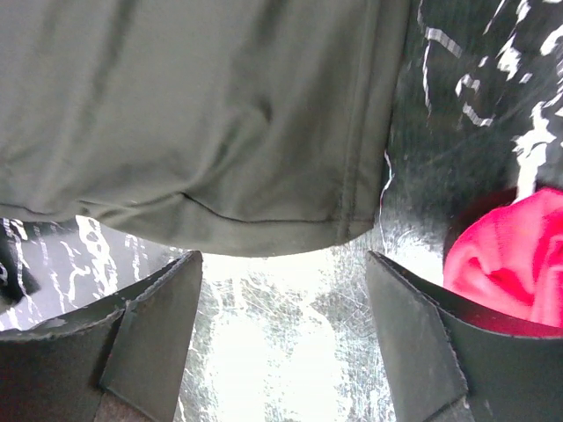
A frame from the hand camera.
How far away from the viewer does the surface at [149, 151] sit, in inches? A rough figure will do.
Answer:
Maybe 9 inches.
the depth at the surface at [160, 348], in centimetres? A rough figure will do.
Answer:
Roughly 10 centimetres from the viewpoint.
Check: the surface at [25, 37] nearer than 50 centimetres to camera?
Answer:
Yes.
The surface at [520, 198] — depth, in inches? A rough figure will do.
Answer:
6 inches.
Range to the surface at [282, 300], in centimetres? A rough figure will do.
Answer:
22 centimetres or so.
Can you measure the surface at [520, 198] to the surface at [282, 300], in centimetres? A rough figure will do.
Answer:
My estimate is 14 centimetres.
